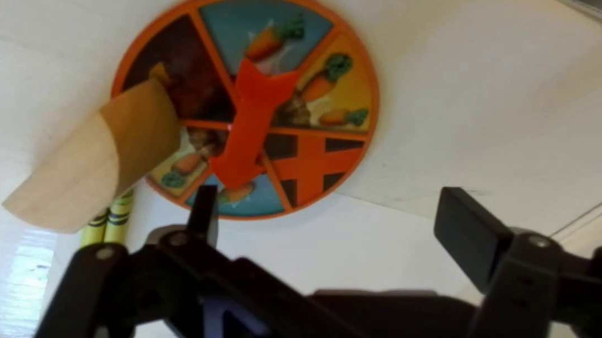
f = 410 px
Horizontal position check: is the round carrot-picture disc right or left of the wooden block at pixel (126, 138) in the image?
right
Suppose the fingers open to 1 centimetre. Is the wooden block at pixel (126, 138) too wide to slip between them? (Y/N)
Y
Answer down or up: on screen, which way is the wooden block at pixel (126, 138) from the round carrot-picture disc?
down
